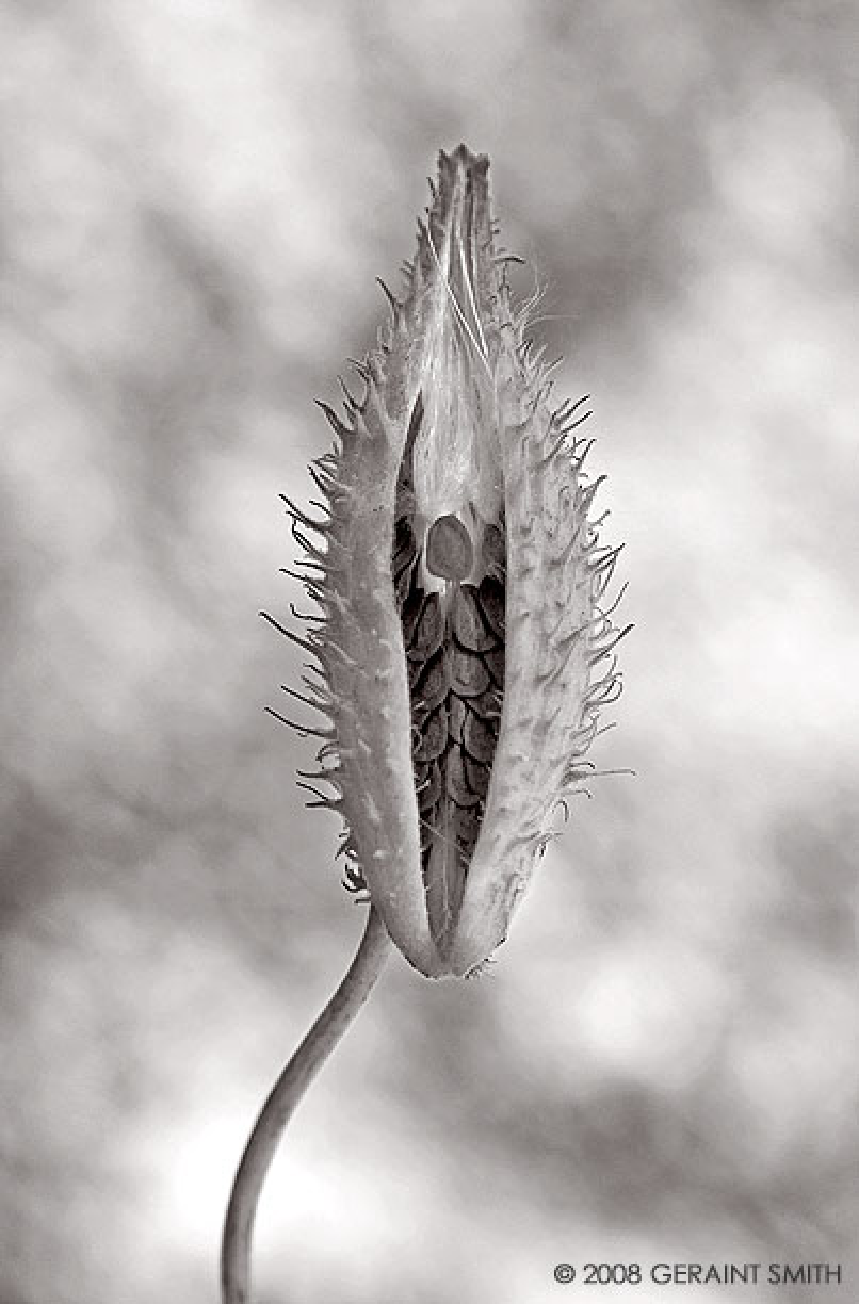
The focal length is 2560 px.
What's the distance to the milkweed pod at pixel <457, 599> from the camera position in cm?
29 cm
How far is the surface at <401, 346> from the milkweed pod at pixel <457, 599> in cm?
3 cm
What's the z-distance of the dark seed mass at pixel <448, 676> from the camera in cm?
29 cm
How far is the surface at <516, 559> away from the surface at <412, 925> in cm?
4 cm
